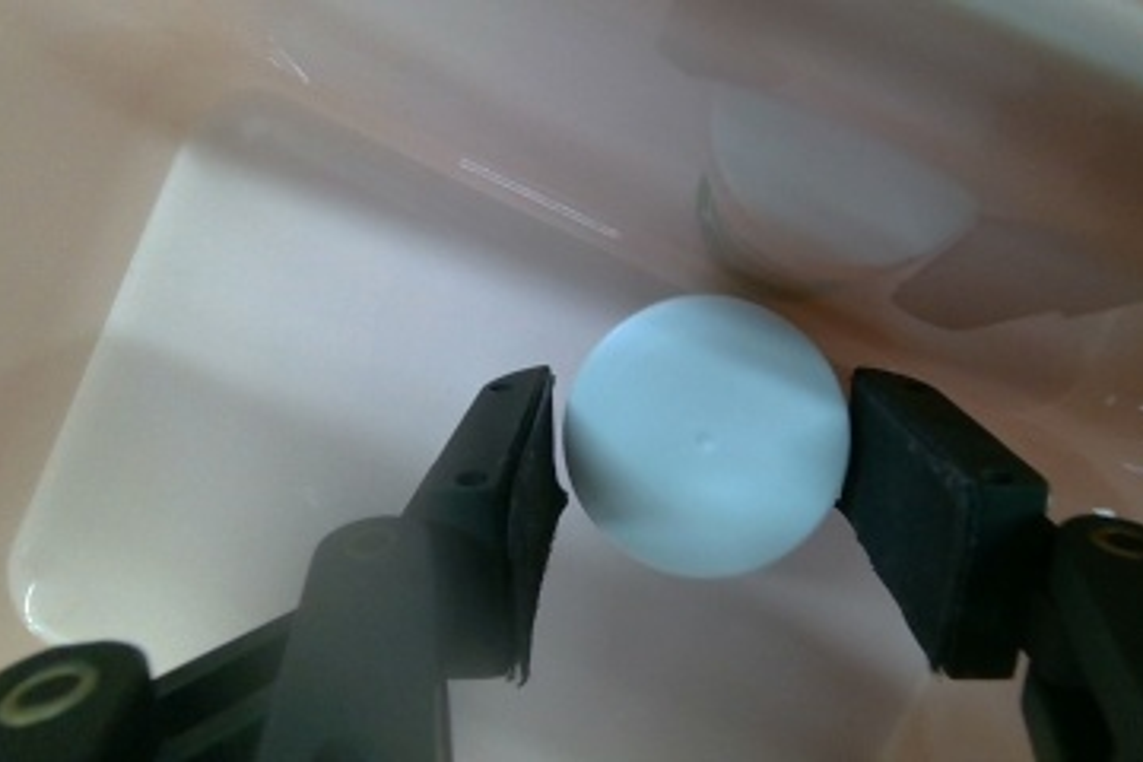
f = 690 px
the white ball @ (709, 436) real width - 1.3in
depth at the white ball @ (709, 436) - 3.2in
